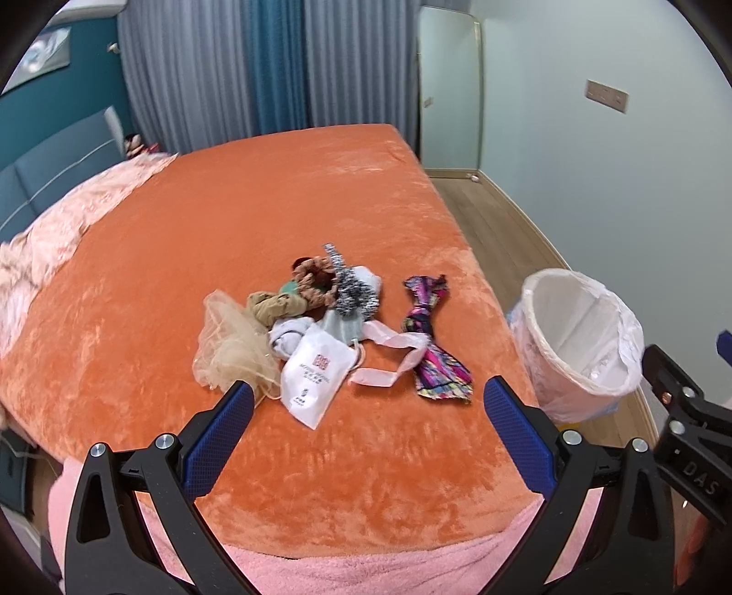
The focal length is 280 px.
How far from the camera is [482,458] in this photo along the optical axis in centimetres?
24.9

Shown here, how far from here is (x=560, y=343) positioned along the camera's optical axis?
0.492 m

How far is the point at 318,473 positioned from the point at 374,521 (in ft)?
0.256

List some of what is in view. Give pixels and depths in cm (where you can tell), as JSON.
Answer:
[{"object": "padded blue headboard", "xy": [50, 169]}, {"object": "pink quilt", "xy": [68, 219]}, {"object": "wide bed", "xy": [283, 192], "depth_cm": 73.5}]

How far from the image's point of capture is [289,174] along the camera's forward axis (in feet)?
2.755

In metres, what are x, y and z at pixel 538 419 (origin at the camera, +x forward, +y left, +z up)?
(0.075, -0.057, -0.041)

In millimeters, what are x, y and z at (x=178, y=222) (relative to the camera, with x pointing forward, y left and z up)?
(672, 554, 222)

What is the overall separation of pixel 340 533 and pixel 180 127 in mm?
2586

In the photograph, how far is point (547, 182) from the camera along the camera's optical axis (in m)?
1.198

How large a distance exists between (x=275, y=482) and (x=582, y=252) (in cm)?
141.1

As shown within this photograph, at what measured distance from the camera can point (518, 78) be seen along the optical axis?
1.136 metres

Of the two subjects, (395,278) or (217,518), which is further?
(395,278)

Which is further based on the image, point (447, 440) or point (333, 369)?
point (333, 369)

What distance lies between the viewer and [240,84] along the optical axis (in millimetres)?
1449

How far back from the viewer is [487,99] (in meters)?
1.576

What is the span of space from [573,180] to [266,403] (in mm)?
1469

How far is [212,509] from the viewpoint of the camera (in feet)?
0.677

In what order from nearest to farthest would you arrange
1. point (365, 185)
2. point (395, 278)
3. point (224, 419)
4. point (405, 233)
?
1. point (224, 419)
2. point (395, 278)
3. point (405, 233)
4. point (365, 185)
